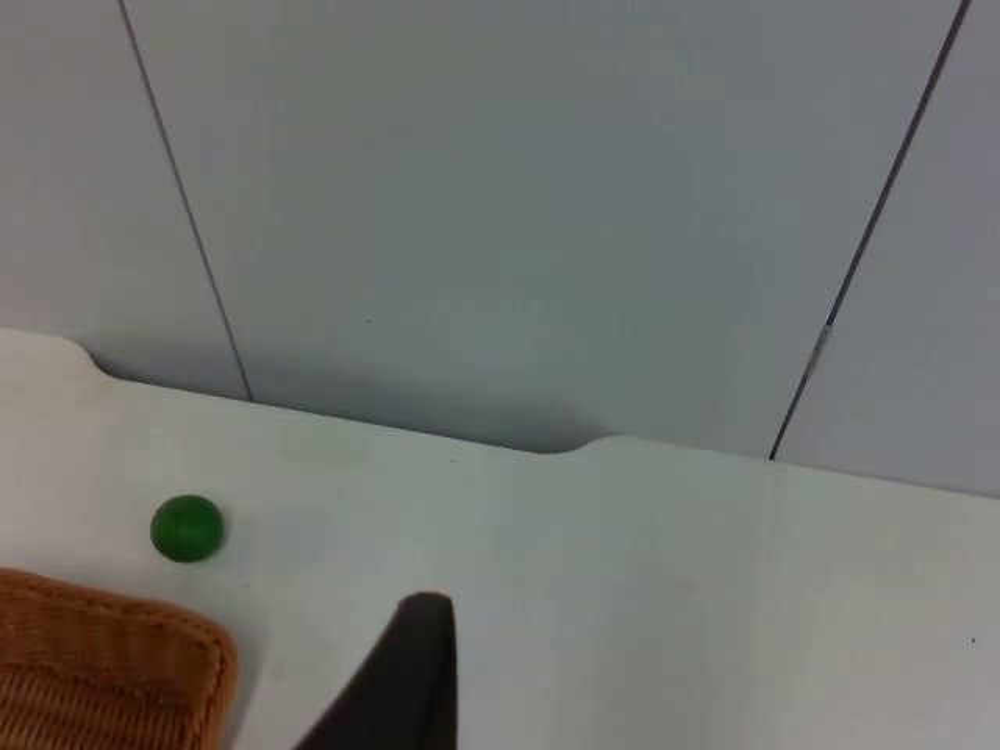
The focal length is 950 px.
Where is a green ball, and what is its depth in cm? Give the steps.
Position in the image: (188, 528)
Opposite edges: (189, 494), (189, 563)
Size in pixels = 563 − 494 = 69 px
Physical size ≈ 4.4 cm
Depth = focal length × physical size / size in pixels = 950 × 4.4 / 69 = 60.6 cm
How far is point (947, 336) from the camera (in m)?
0.559
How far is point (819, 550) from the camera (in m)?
0.644
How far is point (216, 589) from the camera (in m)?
0.624
